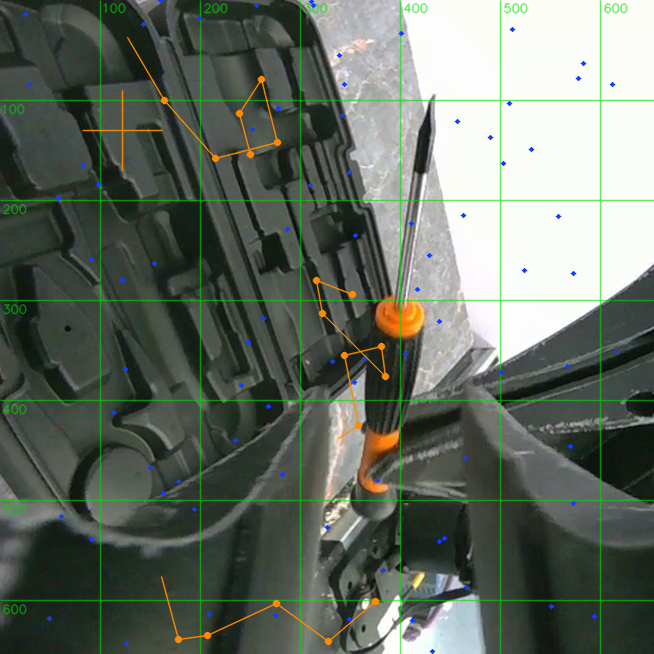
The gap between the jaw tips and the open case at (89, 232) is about 20.3 cm.
